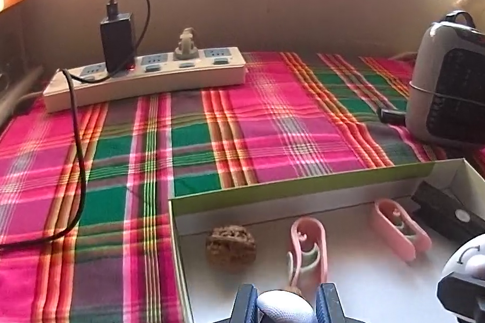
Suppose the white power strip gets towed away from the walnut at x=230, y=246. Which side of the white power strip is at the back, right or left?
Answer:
Right.
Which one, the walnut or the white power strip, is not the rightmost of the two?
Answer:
The white power strip.
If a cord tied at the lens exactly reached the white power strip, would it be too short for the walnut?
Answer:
No.
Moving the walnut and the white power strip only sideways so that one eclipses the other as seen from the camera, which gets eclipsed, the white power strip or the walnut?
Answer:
The white power strip.
